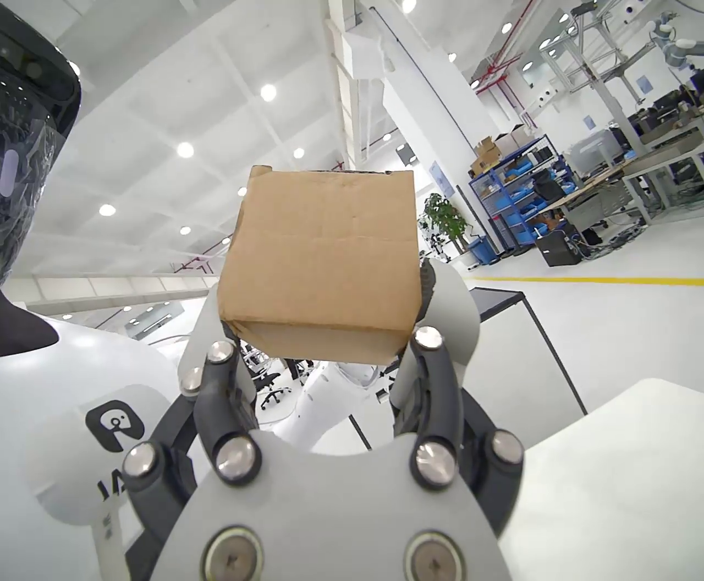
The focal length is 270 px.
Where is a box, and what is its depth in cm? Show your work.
Position in the image: (321, 275)
Endpoints: (225, 261), (418, 268)
Span in pixels = √((418 − 225)² + (268 − 261)²) = 193 px
Real span ≈ 7.6 cm
Distance from the camera = focal length × real span / span in pixels = 270 × 7.6 / 193 = 10.6 cm
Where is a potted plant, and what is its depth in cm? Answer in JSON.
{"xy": [443, 214], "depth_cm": 517.6}
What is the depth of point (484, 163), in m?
4.410
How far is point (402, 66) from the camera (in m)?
4.503
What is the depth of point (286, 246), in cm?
10.8
